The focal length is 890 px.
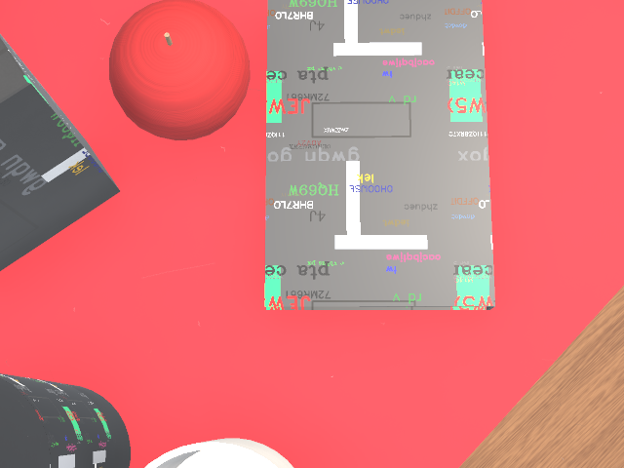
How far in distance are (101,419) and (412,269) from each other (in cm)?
17.9

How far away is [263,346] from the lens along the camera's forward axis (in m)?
0.490

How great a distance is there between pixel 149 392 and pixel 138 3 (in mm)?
230

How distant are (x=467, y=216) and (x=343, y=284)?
0.077 m

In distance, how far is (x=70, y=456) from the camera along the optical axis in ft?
1.179

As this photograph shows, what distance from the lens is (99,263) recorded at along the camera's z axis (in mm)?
500

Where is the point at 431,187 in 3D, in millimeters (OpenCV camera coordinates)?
(66, -25, 492)

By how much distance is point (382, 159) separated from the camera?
49.5cm

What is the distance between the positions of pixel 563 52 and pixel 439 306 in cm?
16.8

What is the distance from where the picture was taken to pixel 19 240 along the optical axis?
476 mm

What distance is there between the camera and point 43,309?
0.494 m

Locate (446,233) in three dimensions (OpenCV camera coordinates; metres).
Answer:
(0.073, 0.000, 0.486)

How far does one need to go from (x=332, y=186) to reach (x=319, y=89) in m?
0.057

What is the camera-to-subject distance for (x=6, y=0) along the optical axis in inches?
20.98

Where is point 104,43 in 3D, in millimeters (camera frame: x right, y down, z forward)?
(-123, -113, 527)

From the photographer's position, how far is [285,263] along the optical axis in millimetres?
483

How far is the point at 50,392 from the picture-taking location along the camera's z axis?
0.382 meters
